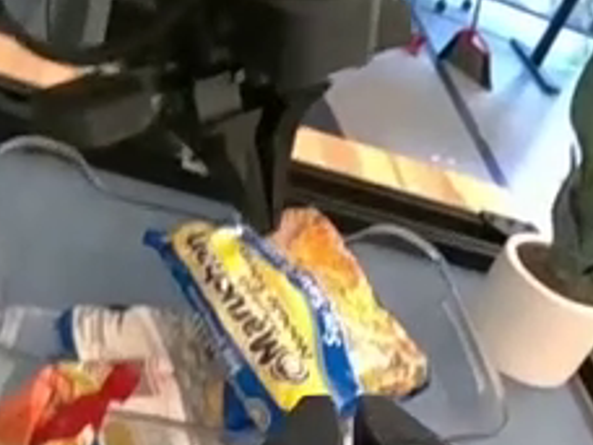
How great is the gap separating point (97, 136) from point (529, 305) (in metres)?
0.371

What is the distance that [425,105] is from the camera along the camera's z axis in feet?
12.182

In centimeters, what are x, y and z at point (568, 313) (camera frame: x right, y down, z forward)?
(18.8, 6.4, 58.9)

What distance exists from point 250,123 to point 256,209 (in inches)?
1.91

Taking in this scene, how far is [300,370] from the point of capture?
1.278 ft

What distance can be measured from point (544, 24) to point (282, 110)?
4.651m

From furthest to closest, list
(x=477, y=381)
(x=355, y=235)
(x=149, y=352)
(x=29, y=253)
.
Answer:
(x=355, y=235), (x=477, y=381), (x=29, y=253), (x=149, y=352)

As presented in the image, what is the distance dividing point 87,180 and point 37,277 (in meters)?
0.132

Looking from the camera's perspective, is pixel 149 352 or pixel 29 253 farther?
pixel 29 253

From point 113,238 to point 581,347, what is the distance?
341 mm

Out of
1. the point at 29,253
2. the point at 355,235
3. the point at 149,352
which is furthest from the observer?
the point at 355,235

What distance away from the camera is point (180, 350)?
449mm

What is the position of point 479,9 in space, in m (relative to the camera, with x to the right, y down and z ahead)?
(0.983, -1.136, 4.718)

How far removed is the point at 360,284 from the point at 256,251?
0.198ft

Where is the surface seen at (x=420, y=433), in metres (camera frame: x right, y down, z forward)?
(0.013, 0.023, 0.091)

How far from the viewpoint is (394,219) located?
28.98 inches

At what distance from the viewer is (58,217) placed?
1.894ft

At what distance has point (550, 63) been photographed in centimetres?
484.0

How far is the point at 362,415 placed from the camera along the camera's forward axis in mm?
98

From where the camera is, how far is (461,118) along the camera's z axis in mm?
3723

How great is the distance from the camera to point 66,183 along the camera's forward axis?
0.617m

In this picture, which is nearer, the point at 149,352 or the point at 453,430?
the point at 149,352
